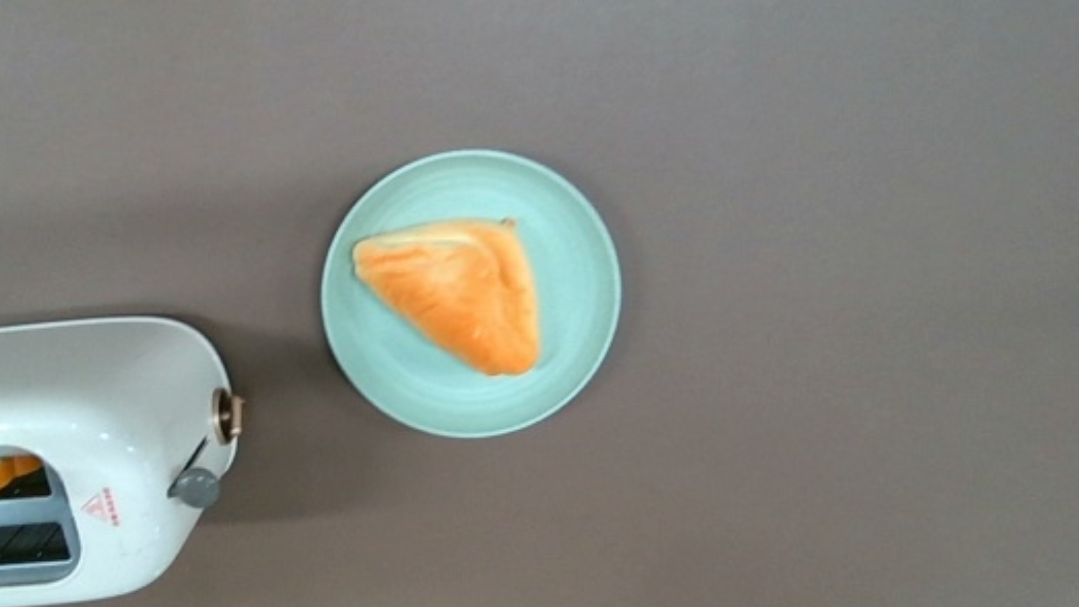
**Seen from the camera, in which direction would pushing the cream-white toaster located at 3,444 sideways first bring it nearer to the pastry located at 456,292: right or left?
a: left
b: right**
b

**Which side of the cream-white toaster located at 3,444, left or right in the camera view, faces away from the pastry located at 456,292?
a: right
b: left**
b

